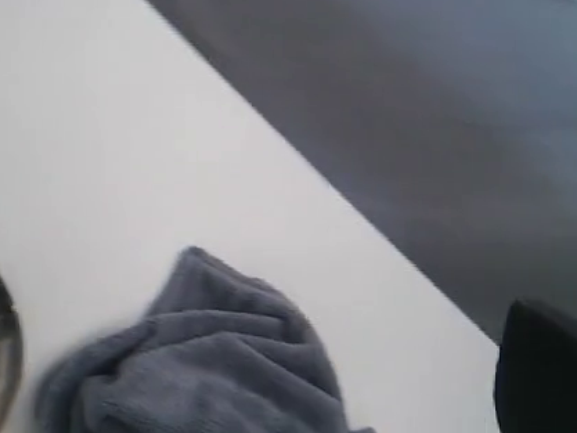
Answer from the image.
**Question:** To point my fingers straight at the towel at (205, 418), up or down in my image?
**Answer:** That's a move down.

**Question:** With 0.4 meters more along my pointing direction, would I still be short of the towel at (205, 418)?
**Answer:** nope

